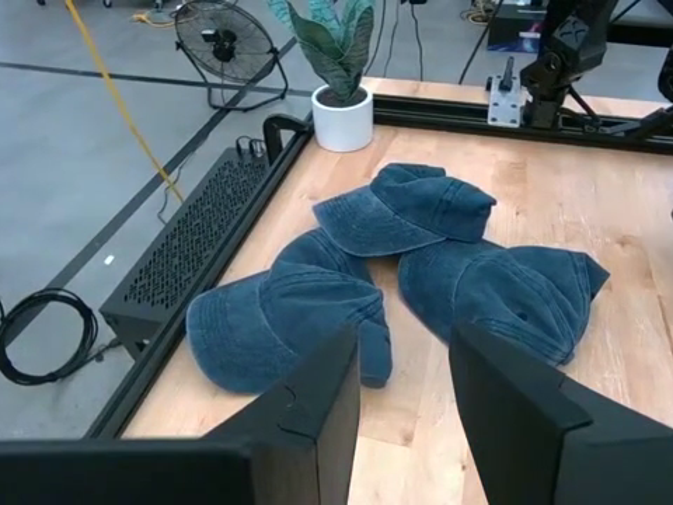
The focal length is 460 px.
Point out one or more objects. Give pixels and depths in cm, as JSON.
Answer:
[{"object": "floor fan", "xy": [226, 39], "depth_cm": 257.1}]

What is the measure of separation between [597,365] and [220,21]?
264.3 cm

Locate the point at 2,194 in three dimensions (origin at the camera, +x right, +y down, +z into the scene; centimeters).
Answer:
(-159.5, -27.7, 222.5)

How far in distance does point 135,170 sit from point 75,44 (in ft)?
6.889

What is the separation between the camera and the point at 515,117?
744mm

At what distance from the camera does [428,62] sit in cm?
300.4

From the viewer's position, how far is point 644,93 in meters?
2.240

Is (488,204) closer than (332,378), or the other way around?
(332,378)

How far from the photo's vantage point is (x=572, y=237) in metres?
0.559

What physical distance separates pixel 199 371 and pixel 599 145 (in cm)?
66.6

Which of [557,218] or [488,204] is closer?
[488,204]

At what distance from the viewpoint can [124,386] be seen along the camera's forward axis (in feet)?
1.422

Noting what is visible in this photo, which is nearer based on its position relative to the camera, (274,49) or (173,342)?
(173,342)

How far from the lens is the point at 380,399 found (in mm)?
422

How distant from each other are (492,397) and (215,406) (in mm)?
398

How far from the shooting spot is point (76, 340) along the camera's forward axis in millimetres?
1546

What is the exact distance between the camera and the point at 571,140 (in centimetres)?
70.7

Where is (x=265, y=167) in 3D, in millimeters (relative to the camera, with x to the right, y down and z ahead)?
(-186, -224, 1212)
